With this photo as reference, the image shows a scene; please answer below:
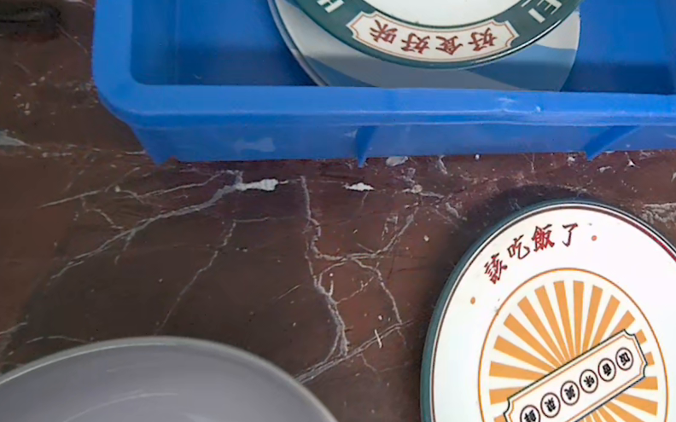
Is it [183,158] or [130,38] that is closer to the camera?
[130,38]

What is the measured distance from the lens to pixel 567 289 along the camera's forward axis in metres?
0.34

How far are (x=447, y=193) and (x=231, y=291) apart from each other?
12.9 centimetres

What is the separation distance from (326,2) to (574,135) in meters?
0.16

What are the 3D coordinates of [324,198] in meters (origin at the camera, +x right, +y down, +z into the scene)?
(-0.004, -0.007, 0.337)

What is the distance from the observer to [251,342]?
0.32 m

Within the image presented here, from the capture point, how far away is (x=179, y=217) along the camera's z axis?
1.069ft

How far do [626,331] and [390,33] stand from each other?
224 millimetres

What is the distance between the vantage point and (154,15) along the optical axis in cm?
28.8

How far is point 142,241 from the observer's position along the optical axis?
12.66 inches

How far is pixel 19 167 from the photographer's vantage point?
324mm

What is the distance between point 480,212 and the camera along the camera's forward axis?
1.141ft

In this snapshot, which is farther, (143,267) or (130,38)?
(143,267)

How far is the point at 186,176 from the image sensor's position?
1.087ft

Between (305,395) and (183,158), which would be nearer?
(305,395)

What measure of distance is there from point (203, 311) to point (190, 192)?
0.190 ft

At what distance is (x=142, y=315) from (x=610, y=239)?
262 mm

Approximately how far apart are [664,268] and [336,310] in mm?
206

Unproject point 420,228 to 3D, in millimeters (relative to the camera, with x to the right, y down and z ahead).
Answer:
(51, 10, 341)

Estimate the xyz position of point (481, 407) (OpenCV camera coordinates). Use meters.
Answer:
(0.081, 0.101, 0.316)

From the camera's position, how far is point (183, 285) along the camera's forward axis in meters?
0.32
